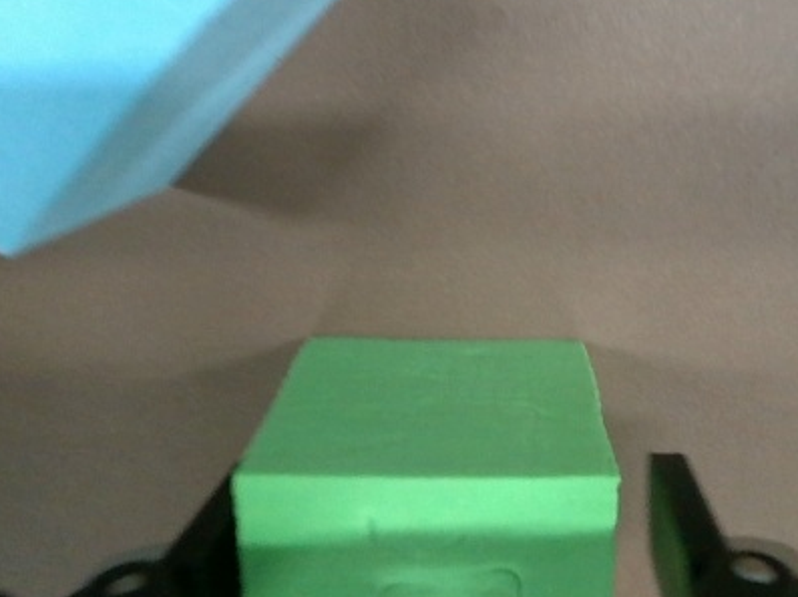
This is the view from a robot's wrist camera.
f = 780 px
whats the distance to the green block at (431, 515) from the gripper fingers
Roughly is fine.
2 inches
